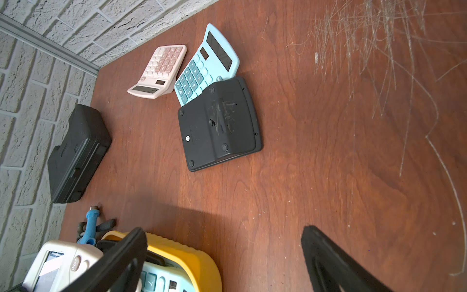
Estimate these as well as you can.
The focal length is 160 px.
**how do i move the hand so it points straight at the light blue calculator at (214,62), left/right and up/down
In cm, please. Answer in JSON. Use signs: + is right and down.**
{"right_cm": -2.2, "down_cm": -7.7}

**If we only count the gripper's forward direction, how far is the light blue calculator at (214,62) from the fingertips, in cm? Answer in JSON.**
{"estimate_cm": 26.7}

